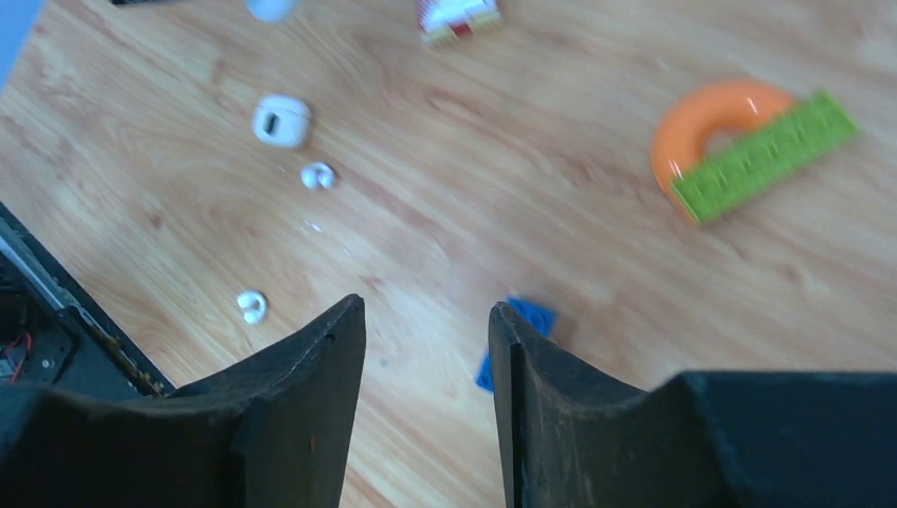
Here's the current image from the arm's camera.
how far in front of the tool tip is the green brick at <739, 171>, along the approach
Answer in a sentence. The gripper's remaining advance to be level with the green brick at <739, 171> is 12.9 cm.
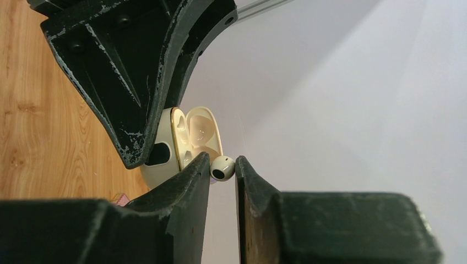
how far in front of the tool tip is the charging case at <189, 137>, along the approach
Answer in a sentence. The gripper's remaining advance to be level with the charging case at <189, 137> is 1.5 cm.
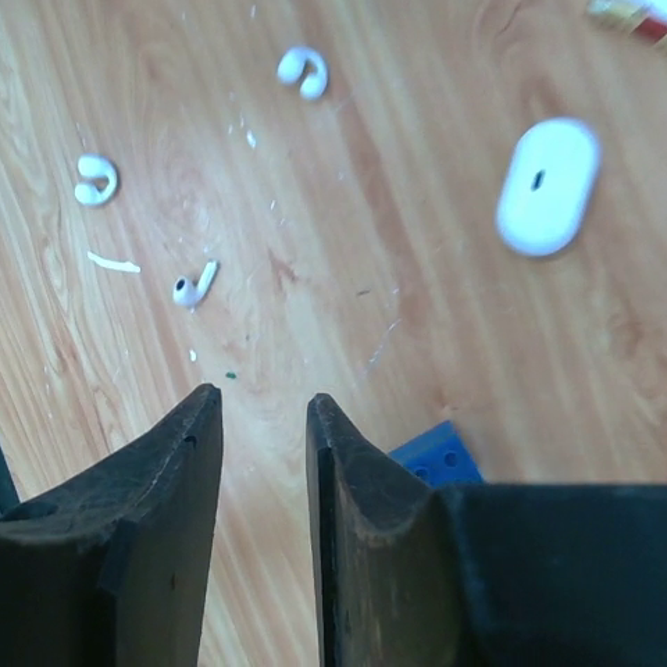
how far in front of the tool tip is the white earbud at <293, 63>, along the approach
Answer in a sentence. The gripper's remaining advance to be level with the white earbud at <293, 63> is 23.0 cm.
